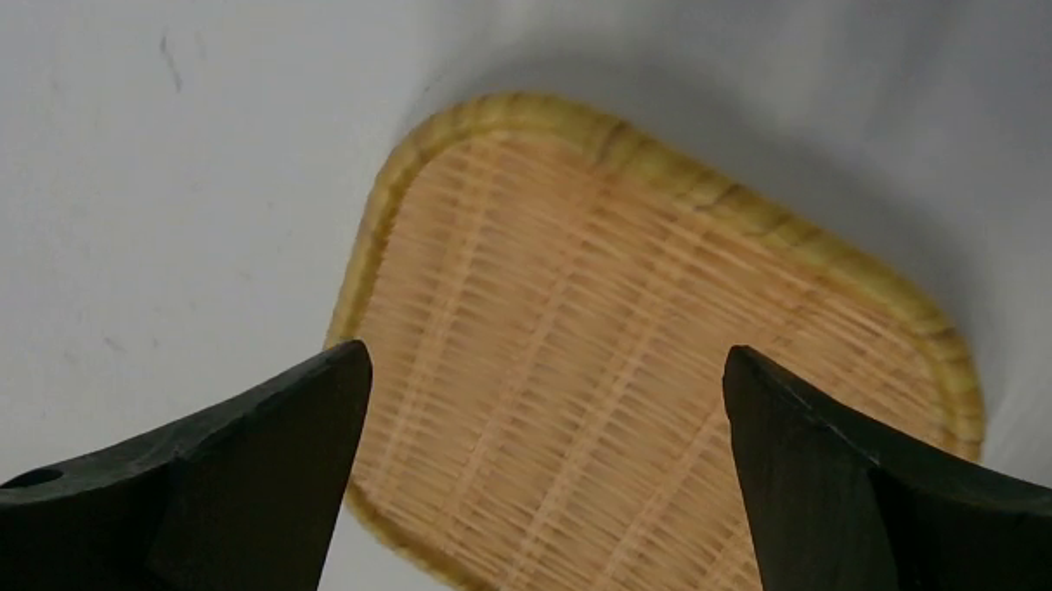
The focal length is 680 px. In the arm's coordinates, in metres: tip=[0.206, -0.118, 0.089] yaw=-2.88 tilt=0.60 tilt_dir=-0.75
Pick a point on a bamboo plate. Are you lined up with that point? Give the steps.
Bamboo plate: pixel (551, 288)
Where the gripper would land if it went straight down: (626, 266)
Error right in the picture ≈ -0.023 m
Error up in the picture ≈ -0.010 m
Picture right, in the arm's axes = (cos(yaw), sin(yaw)) = (cos(-2.88), sin(-2.88)) = (-0.966, -0.259)
Picture up, in the arm's axes = (-sin(yaw), cos(yaw)) = (0.259, -0.966)
Move = error right × picture right + error up × picture up = -0.023 × (-0.966, -0.259) + (-0.010) × (0.259, -0.966) = (0.020, 0.016) m
Target = tip + move = (0.206, -0.118) + (0.020, 0.016) = (0.226, -0.102) m
Distance to move = √(0.020² + 0.016²) = 0.026 m
Lined up (within 0.02 m)? 0.026 ≥ 0.02, so no
